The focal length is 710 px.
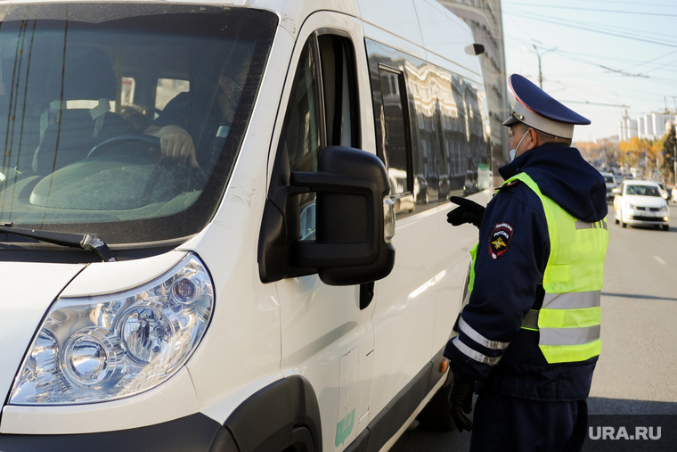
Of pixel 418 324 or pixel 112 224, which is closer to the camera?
pixel 112 224

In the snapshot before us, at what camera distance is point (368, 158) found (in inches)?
80.4

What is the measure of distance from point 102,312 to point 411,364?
2.20 m

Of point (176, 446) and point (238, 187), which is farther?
point (238, 187)

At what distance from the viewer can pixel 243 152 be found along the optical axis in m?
2.03

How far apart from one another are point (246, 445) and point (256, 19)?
129 centimetres

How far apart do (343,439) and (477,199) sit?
3.01 meters

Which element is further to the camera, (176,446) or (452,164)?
(452,164)

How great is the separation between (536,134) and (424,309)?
4.40 ft

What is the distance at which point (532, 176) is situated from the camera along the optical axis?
2.66 metres

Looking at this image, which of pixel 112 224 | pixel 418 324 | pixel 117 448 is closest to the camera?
pixel 117 448

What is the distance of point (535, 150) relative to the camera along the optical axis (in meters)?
2.76

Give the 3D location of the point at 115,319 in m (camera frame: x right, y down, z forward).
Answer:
(-0.52, 0.22, 1.68)

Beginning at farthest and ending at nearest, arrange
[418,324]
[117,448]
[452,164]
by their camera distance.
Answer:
[452,164]
[418,324]
[117,448]

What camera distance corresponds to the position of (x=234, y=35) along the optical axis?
2252mm

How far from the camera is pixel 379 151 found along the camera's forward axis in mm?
3016

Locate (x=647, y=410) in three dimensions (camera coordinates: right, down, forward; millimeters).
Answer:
(2383, 1423, 5516)

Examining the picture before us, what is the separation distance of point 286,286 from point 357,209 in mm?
345

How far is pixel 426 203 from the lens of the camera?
3787 mm

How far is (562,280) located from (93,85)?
1.78 m

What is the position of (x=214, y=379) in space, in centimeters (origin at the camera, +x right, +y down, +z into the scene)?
(-31, 39, 181)

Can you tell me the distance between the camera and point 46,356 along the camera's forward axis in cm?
163

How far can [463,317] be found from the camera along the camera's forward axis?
2643 mm
